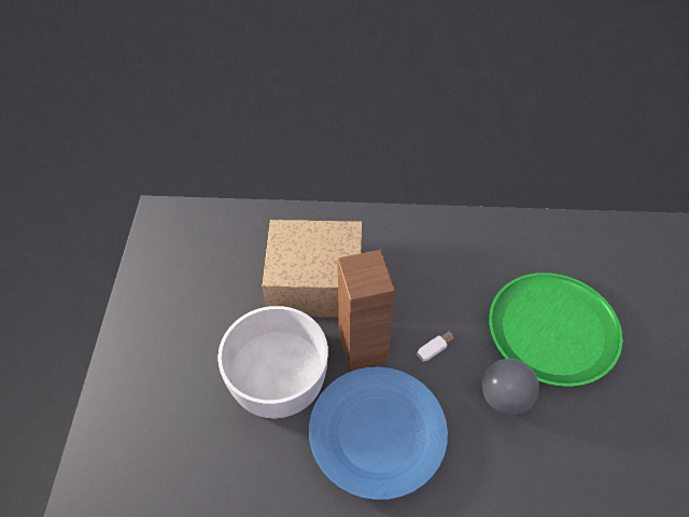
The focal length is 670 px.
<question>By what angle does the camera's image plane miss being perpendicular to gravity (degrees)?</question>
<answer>37°.</answer>
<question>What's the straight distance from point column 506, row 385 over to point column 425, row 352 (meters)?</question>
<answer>0.121 m.</answer>
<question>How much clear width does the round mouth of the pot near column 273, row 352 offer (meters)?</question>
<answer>0.125 m.</answer>
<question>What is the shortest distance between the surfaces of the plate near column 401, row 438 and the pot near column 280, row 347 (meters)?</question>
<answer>0.005 m.</answer>
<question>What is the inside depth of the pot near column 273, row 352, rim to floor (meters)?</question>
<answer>0.049 m.</answer>
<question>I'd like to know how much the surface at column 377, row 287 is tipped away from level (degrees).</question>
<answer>1°.</answer>
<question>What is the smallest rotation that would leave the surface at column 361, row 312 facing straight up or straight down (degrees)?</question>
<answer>90°.</answer>
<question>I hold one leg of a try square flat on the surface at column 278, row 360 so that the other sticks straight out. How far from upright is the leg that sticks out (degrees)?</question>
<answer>0°.</answer>
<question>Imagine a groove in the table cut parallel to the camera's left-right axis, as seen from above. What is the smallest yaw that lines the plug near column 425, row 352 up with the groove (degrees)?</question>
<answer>36°.</answer>
